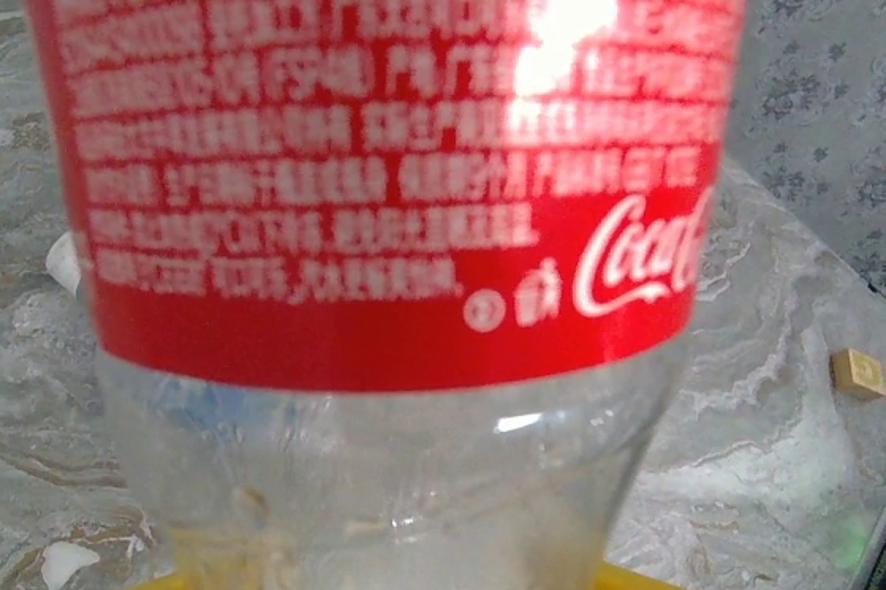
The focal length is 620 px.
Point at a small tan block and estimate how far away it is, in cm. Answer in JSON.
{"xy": [859, 378], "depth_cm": 43.9}
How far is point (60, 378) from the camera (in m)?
0.290
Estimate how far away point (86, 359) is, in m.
0.297
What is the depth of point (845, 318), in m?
0.487
